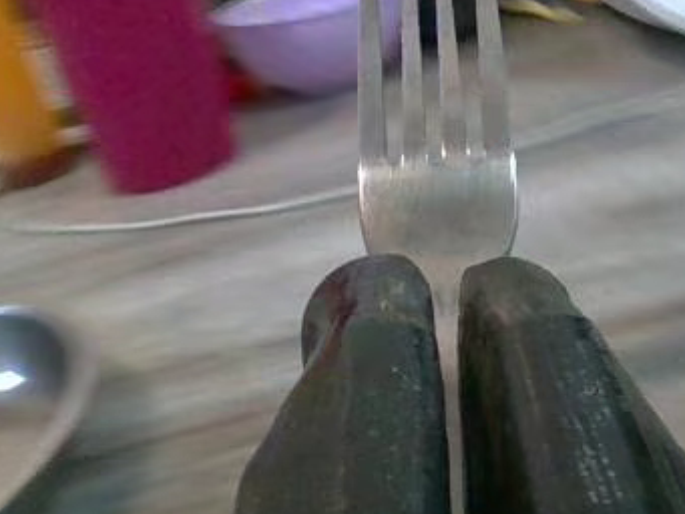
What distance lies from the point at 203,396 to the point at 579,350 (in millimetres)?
223

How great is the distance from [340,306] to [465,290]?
0.050 feet

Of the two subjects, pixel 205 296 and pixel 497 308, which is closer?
pixel 497 308

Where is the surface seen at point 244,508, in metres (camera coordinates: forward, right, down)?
(0.062, -0.007, 0.019)

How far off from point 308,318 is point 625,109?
36.4cm

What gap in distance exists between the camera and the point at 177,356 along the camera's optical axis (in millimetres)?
305

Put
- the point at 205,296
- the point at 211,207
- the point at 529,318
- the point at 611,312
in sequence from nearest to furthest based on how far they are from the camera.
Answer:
the point at 529,318 → the point at 611,312 → the point at 205,296 → the point at 211,207

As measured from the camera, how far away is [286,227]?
38.8cm

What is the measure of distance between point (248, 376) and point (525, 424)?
0.743 ft

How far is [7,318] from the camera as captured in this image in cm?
29.9

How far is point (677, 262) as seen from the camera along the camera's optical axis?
0.28m

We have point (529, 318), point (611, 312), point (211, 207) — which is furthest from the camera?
point (211, 207)

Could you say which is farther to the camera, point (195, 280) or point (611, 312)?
point (195, 280)

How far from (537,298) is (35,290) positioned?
14.02 inches

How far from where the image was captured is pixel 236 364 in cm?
29.3

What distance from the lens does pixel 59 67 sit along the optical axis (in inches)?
17.85

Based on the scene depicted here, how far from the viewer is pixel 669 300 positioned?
264mm

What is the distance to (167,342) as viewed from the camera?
31.6 cm

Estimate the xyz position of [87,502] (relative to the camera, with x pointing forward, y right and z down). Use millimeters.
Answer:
(245, -76, 73)

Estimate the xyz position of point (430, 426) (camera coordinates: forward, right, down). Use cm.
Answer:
(6.7, 0.7, 1.4)

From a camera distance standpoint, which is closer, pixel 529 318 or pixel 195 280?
pixel 529 318

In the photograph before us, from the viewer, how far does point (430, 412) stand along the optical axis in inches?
2.70

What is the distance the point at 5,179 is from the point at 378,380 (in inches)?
20.62
